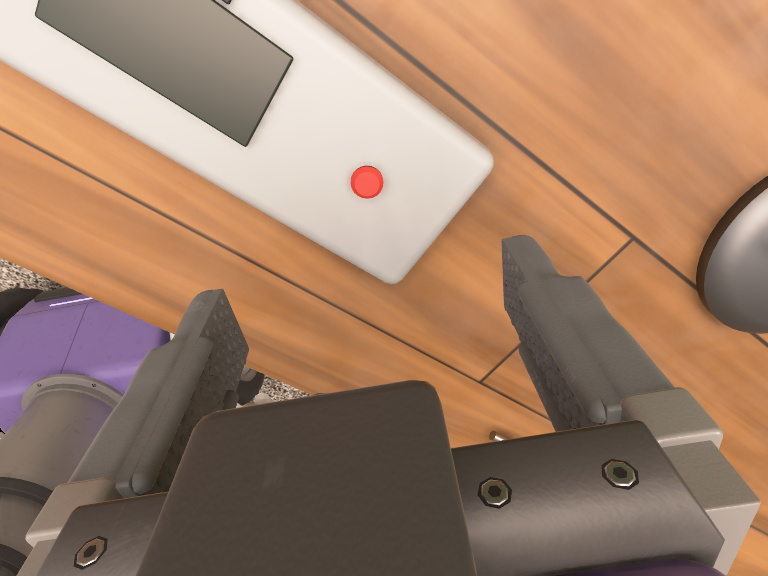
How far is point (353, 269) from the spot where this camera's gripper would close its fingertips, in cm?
11.5

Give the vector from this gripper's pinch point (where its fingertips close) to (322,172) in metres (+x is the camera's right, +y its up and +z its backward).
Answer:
(-0.024, 0.059, -0.056)

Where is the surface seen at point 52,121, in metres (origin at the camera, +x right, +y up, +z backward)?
(-0.162, 0.082, -0.219)

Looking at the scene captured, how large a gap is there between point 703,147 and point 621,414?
0.737 feet

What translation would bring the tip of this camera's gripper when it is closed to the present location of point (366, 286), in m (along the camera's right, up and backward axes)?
(-0.005, 0.004, -0.120)

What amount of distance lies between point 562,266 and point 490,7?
0.491 feet

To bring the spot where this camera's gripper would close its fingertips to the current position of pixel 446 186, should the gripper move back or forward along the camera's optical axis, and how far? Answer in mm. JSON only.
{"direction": "forward", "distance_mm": 63}

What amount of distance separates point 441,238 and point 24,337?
3.113ft

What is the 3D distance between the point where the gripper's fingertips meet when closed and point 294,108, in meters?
0.098

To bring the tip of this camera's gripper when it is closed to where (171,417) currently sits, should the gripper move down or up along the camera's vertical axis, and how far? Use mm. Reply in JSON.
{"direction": "down", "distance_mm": 27}

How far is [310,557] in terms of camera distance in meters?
0.039

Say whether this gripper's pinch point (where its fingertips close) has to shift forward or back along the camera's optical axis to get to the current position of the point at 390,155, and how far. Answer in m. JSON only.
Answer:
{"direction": "forward", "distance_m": 0.054}

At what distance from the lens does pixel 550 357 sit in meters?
0.114

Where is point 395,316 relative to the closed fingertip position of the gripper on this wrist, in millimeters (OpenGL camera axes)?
(13, -15, -133)

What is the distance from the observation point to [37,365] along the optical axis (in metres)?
0.814

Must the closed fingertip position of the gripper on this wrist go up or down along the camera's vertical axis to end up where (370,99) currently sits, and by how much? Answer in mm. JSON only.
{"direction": "up", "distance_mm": 87}

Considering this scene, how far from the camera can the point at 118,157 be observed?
0.753 feet

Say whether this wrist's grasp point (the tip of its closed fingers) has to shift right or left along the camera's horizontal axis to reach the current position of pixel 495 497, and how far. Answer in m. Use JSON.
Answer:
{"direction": "right", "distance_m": 0.022}

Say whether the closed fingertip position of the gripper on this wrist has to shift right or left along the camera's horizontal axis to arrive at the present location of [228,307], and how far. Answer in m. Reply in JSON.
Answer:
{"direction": "left", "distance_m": 0.047}

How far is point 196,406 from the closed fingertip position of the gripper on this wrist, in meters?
0.065
